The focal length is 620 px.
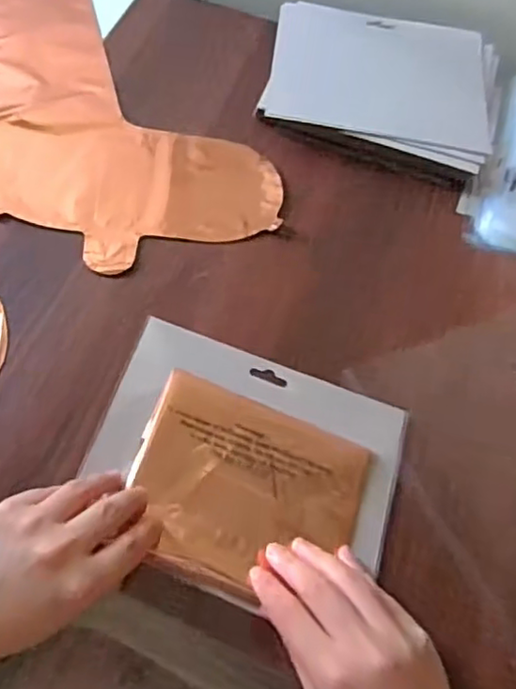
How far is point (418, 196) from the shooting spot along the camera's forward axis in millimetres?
583

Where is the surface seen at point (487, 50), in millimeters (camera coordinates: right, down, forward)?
(215, -293, 657)

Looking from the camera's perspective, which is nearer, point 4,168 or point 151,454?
point 151,454

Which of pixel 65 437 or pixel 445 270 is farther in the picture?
pixel 445 270

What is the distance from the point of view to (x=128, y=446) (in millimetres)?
419

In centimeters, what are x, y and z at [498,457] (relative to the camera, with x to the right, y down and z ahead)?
(15.8, 7.6, 48.5)

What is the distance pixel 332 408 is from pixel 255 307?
0.10 m

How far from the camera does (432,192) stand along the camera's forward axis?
0.59 m

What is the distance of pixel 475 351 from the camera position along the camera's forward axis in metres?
0.52

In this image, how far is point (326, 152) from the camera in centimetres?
58.1

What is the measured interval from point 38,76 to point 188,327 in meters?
0.31

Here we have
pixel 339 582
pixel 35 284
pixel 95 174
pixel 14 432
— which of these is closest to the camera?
pixel 339 582

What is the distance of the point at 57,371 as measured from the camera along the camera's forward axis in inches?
17.15

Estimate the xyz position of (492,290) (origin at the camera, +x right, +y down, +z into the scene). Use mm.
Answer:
(176, -46, 544)

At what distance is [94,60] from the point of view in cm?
59.0

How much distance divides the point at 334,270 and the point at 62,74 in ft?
1.08

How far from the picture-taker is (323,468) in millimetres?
436

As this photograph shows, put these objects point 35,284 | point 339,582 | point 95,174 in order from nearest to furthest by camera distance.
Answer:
point 339,582
point 35,284
point 95,174

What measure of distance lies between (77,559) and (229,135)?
400 millimetres

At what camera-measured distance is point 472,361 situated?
51.3 cm

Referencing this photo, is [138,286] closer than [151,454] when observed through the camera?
No

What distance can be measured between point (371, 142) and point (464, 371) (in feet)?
0.74

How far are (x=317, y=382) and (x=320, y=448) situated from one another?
0.05 metres
